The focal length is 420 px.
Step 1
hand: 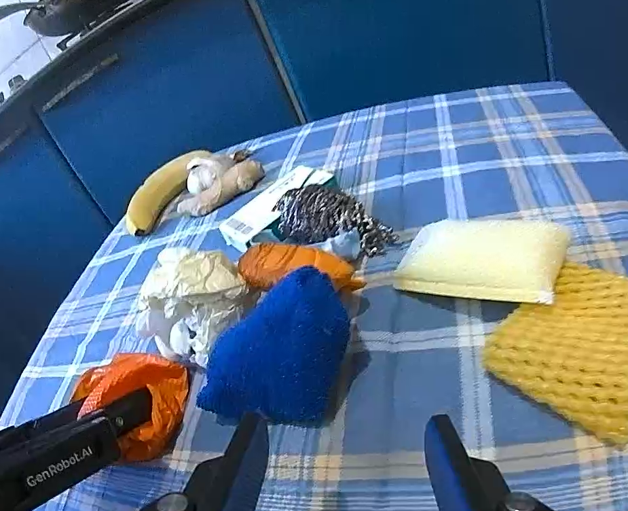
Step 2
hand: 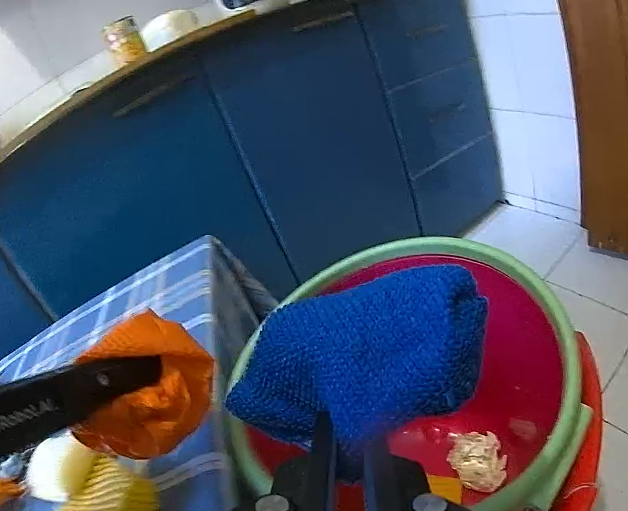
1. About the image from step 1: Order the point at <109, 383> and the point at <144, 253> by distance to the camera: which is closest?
The point at <109, 383>
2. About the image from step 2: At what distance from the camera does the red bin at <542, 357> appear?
27 centimetres
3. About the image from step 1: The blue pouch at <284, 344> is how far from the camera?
18 centimetres
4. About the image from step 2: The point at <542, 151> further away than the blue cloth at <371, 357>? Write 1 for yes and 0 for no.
1
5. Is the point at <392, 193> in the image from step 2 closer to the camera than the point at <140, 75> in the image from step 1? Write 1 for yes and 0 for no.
0
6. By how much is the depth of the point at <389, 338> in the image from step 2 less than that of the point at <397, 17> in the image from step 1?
46 centimetres
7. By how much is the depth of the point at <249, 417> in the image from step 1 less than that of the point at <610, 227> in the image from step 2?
79 centimetres
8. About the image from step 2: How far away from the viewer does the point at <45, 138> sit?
58 centimetres
